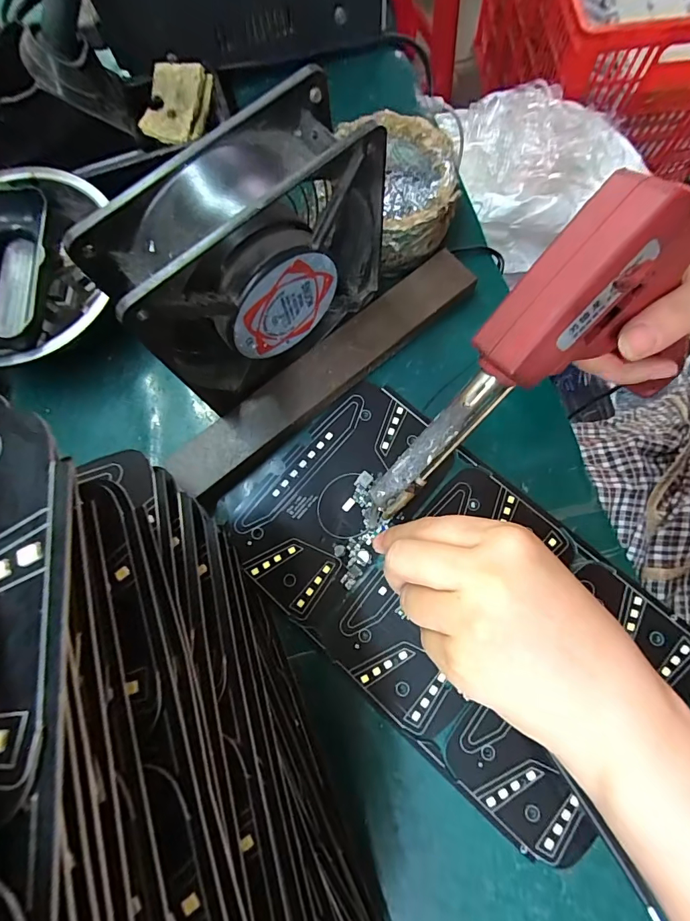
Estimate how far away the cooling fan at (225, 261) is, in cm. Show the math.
Opposite edges: (131, 329), (386, 130)
True size ≈ 15.3 cm
Size in pixels = √((386 − 131)² + (329 − 130)²) = 323 px
Focal length ≈ 420 px
Distance from the camera = focal length × true size ÷ size in pixels = 420 × 15.3 ÷ 323 = 19.9 cm
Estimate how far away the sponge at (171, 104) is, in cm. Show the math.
Opposite edges: (176, 62), (176, 146)
True size ≈ 5.5 cm
Size in pixels = 146 − 62 = 84 px
Distance from the camera = focal length × true size ÷ size in pixels = 420 × 5.5 ÷ 84 = 27.5 cm
